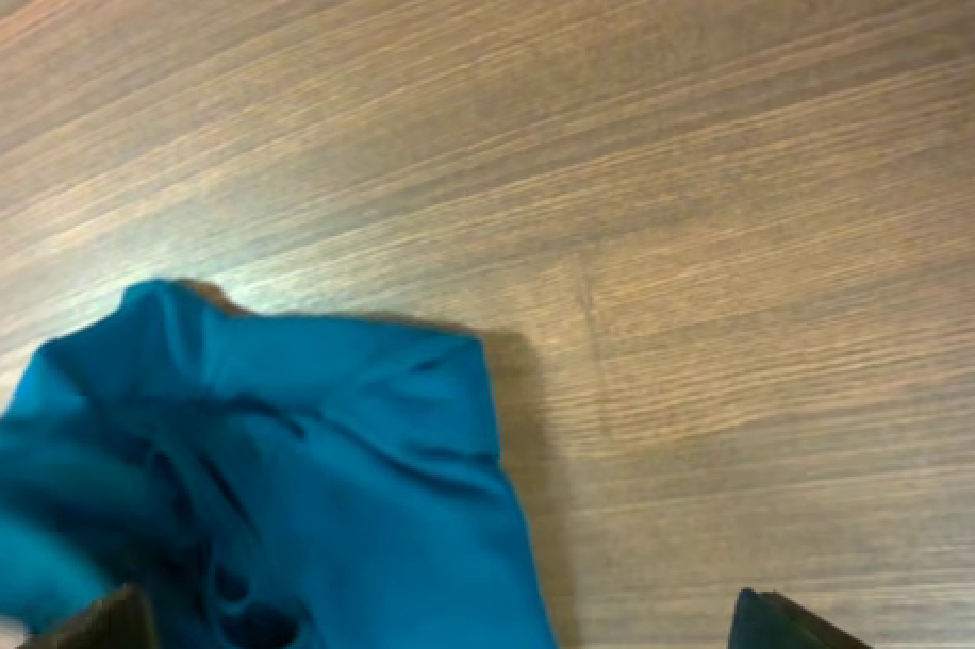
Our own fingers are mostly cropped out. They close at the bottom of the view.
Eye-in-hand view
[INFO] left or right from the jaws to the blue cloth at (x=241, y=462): left
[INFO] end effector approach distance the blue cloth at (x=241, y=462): 0.242 m
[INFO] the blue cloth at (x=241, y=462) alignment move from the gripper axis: 0.118 m to the left, 0.128 m down
